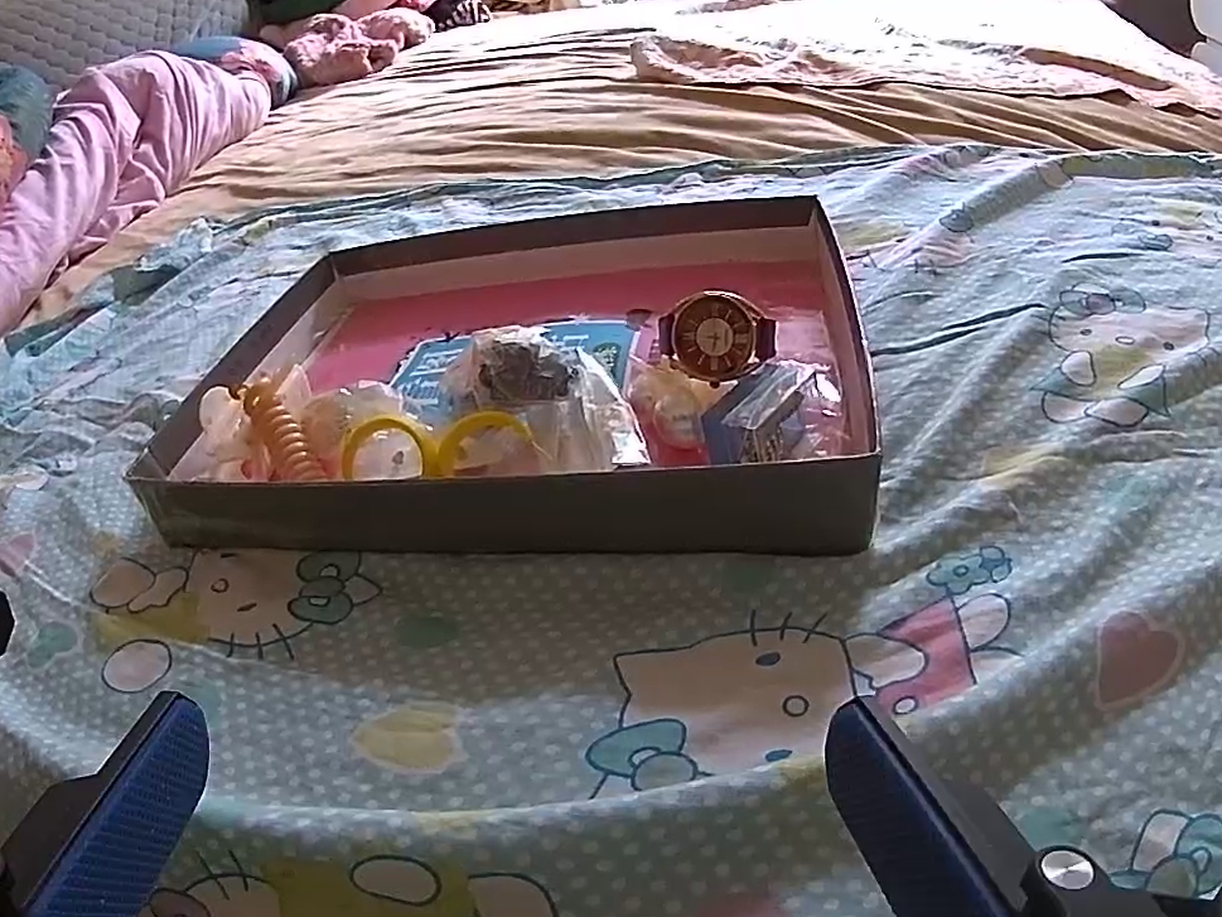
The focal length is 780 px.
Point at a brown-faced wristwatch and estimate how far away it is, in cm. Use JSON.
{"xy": [714, 334], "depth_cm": 27.6}
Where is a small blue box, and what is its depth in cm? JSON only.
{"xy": [758, 410], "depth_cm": 25.4}
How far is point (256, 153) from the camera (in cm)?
105.7
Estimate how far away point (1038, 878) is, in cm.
6.0
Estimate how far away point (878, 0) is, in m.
1.07
